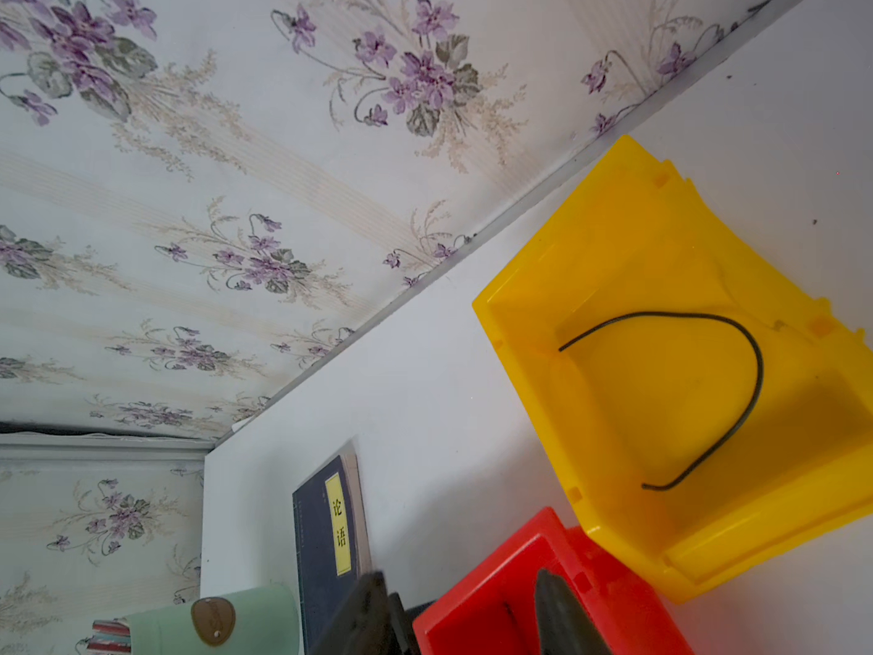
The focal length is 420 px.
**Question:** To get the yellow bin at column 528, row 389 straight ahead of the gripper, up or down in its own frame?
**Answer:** down

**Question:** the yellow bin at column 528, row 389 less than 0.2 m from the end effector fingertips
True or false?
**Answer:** true

